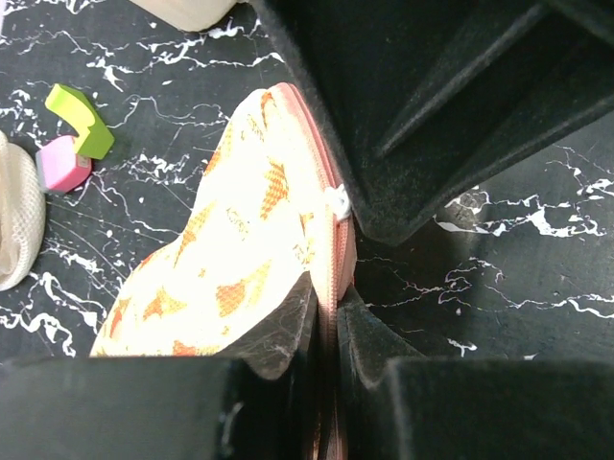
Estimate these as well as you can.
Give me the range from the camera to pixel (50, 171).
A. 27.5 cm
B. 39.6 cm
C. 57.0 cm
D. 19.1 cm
B
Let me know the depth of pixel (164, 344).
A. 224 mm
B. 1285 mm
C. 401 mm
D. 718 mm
A
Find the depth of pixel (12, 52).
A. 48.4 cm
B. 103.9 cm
A
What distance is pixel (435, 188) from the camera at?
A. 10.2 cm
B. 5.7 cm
A
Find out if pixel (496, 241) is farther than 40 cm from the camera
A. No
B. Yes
A
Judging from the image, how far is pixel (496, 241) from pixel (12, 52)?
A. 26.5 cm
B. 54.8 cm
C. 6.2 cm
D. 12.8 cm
B
